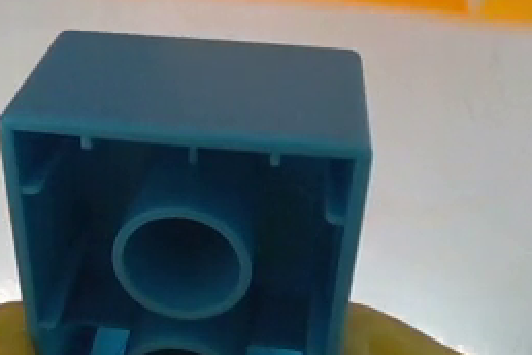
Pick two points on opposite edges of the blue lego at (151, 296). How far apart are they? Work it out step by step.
Physical size ~ 3.1 cm
Endpoints: (25, 296), (347, 296)
Size in the image = 347 - 25 = 322 px
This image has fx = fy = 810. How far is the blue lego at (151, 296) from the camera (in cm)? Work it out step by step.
Depth = focal length * physical size / size in the image = 810 * 3.1 / 322 = 7.8 cm
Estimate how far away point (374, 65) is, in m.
0.21
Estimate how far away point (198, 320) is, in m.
0.08
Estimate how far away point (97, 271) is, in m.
0.09
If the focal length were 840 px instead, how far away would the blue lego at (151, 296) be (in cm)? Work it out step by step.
Depth = focal length * physical size / size in the image = 840 * 3.1 / 322 = 8.1 cm
